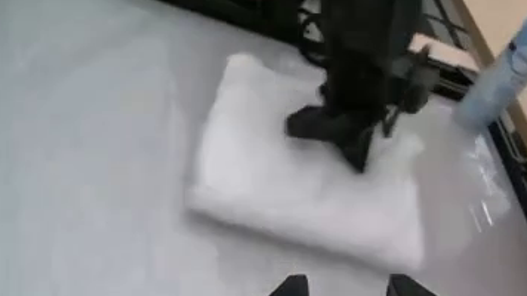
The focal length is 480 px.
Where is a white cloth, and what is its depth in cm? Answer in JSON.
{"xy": [276, 184], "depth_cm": 51.2}
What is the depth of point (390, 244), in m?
0.523
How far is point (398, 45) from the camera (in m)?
0.401
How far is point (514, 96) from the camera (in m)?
0.695
